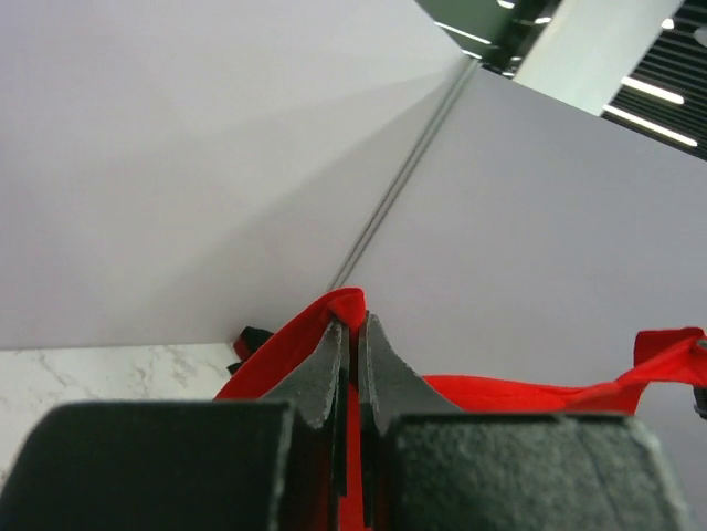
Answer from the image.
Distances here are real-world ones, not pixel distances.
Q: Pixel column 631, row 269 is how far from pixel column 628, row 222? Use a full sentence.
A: Measured in 3D, the distance from pixel column 628, row 222 to pixel column 631, row 269 is 9 centimeters.
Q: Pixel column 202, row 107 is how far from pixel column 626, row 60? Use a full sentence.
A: Pixel column 626, row 60 and pixel column 202, row 107 sit about 210 centimeters from each other.
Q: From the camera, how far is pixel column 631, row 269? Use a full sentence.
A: The depth of pixel column 631, row 269 is 83 centimeters.
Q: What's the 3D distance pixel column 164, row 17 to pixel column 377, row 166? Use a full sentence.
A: The straight-line distance between pixel column 164, row 17 and pixel column 377, row 166 is 59 centimeters.
